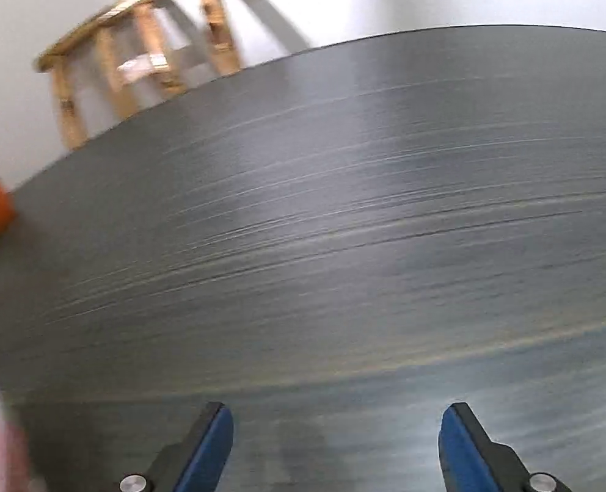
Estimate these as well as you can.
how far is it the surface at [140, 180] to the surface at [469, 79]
30.2 cm
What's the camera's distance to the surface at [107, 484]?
14.0 cm
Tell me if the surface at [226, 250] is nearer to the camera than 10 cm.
No
